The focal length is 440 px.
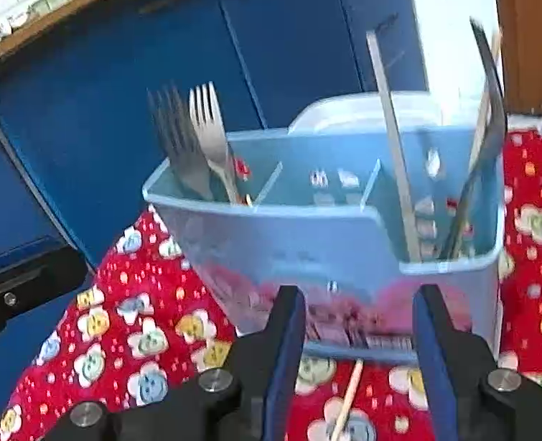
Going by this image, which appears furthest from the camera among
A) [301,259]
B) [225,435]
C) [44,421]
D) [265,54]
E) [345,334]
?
[265,54]

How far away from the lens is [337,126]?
380 mm

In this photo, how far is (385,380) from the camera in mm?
246

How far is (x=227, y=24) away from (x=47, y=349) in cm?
66.4

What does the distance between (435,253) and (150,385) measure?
0.728 feet

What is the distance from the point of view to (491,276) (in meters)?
0.185

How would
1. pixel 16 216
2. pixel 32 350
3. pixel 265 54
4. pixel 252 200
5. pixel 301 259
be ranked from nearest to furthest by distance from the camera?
1. pixel 301 259
2. pixel 252 200
3. pixel 16 216
4. pixel 32 350
5. pixel 265 54

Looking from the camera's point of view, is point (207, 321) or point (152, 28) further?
point (152, 28)

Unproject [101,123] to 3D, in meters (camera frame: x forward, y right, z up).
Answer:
(0.669, -0.280, 0.150)

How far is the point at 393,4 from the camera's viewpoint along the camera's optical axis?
47.40 inches

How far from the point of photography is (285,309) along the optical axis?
0.107 meters

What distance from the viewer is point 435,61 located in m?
1.403

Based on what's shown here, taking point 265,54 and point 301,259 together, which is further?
point 265,54

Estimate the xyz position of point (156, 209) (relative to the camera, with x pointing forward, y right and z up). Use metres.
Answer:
(0.251, -0.067, 0.006)

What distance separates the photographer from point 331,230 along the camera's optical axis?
0.189m

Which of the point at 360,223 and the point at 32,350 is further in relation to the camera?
the point at 32,350

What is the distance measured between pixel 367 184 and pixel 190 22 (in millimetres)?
630

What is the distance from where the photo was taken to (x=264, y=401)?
7.9cm

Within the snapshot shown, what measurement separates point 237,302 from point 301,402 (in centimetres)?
7.4

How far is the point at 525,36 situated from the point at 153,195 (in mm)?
1298

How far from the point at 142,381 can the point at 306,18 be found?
0.890 metres

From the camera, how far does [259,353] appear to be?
9.2cm

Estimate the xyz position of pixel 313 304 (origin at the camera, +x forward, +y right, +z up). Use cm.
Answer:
(23.8, 2.2, -4.6)
